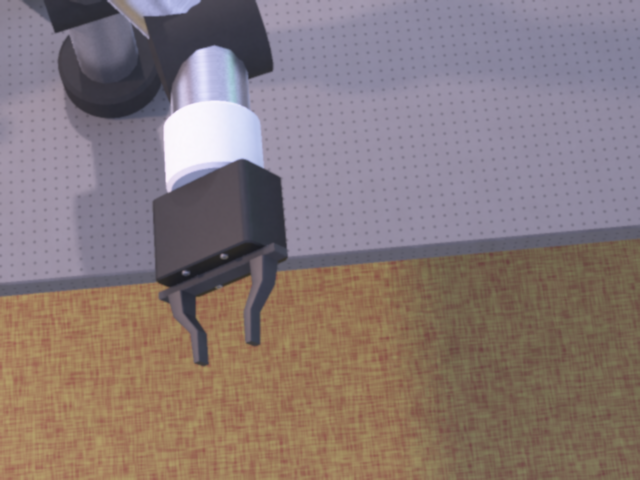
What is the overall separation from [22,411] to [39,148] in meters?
0.836

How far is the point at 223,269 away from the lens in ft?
3.223

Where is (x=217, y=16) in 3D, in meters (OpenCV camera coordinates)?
(-0.072, -0.156, 1.040)

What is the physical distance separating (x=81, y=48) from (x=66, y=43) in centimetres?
7.3

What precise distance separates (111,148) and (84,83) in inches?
2.51

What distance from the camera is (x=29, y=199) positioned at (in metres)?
1.343

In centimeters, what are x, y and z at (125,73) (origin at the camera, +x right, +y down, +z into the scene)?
(-17.6, -15.0, 134.5)

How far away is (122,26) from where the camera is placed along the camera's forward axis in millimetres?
1286

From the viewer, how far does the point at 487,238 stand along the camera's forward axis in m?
1.321

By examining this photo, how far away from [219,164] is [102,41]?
337 mm

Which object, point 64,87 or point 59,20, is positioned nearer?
point 59,20

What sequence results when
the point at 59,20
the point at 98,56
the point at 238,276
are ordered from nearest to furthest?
the point at 238,276 < the point at 59,20 < the point at 98,56

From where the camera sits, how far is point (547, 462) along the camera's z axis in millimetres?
2073

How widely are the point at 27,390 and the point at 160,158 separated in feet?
2.840

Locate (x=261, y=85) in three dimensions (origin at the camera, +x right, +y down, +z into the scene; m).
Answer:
(-0.054, -0.144, 1.385)

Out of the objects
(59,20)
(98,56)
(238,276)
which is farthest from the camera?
(98,56)

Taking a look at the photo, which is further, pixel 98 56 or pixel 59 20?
pixel 98 56

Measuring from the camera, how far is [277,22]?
1411mm

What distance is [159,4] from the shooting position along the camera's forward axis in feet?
3.409

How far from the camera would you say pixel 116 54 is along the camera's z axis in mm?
1310

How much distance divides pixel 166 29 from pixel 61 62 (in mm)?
347

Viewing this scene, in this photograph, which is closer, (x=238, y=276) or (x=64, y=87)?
(x=238, y=276)

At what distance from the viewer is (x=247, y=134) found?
39.84 inches
